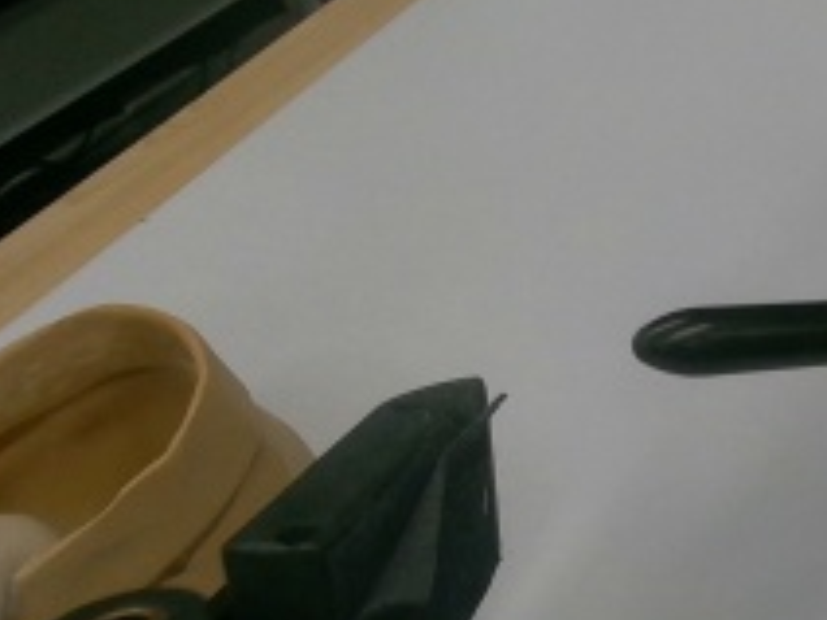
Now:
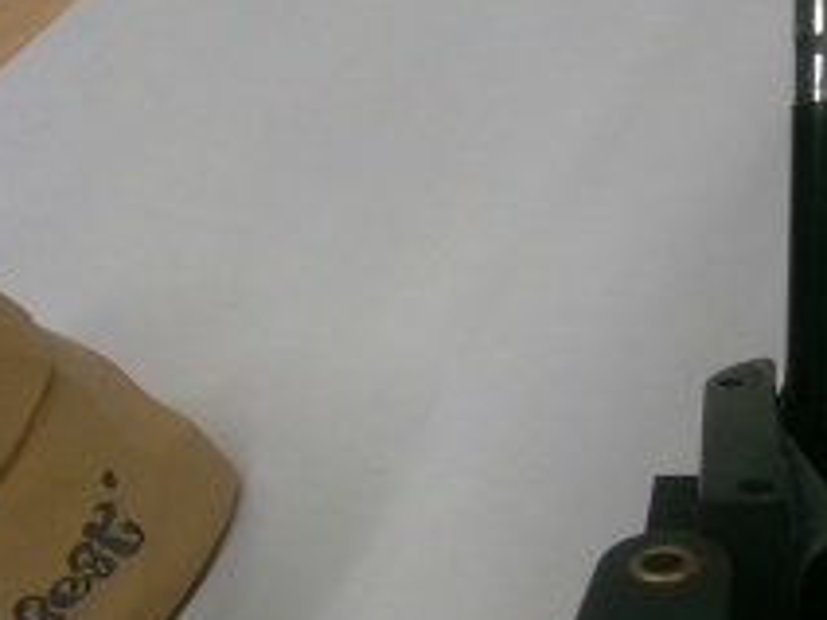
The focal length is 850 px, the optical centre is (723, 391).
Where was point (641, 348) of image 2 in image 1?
[757, 461]
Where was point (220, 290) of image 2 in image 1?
[379, 373]
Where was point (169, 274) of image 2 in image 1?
[336, 355]
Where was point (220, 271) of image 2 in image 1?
[380, 355]
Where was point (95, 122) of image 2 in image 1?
[284, 216]
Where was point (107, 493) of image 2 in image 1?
hidden
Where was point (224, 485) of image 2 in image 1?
hidden
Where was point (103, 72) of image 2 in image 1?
[295, 173]
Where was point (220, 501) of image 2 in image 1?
hidden
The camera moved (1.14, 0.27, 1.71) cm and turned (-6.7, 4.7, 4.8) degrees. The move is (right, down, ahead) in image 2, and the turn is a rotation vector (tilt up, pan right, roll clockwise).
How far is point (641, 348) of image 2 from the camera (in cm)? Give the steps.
In image 1: (757, 461)
Lens distortion: small
Without the rotation = (757, 461) rotated by (6.7, -4.7, -4.8) degrees = (689, 361)
Disparity in x = 689 - 641 = 48 px
Pixels from centre = 689 - 723 = -34 px
Depth = (focal length × move right - pixels from centre × move ahead) / disparity = (850 × 1.14 - (-34) × 1.71) / 48 = (969 - (-58.14)) / 48 = 1027.14 / 48 = 21.4 cm
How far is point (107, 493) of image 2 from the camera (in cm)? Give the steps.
In image 1: hidden, so can't triangulate
Depth ≈ 16.7 cm
